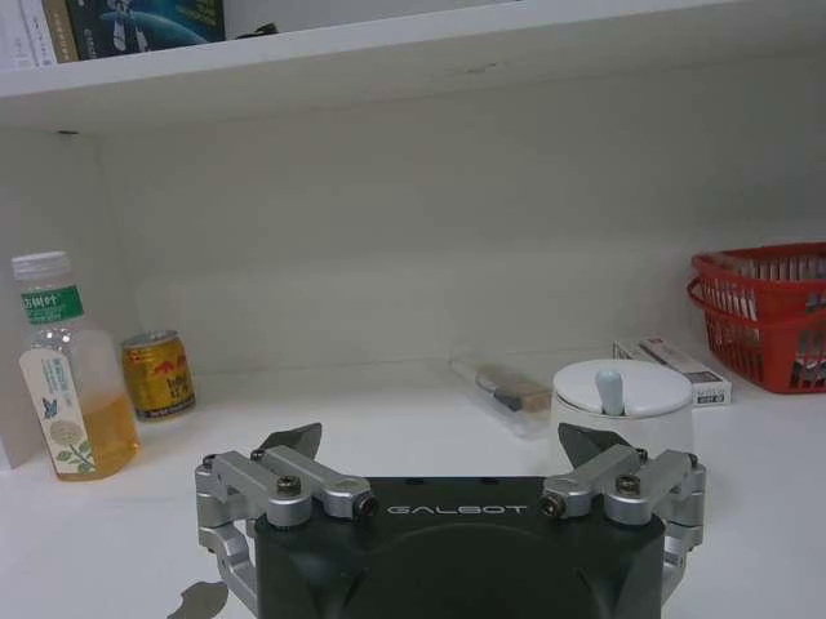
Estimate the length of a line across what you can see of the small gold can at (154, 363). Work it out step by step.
Physical size ≈ 9.8 cm
Edges: (145, 332), (169, 415)
Apparent size = sqrt((169 - 145)^2 + (415 - 332)^2) = 86 px
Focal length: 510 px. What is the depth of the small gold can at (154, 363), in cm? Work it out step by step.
Distance from the camera = focal length * physical size / apparent size = 510 * 9.8 / 86 = 58.1 cm
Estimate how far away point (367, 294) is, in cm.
65.9
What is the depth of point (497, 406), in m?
0.509
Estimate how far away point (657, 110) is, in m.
0.570
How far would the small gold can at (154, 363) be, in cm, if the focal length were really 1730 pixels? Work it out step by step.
Distance from the camera = focal length * physical size / apparent size = 1730 * 9.8 / 86 = 197.1 cm
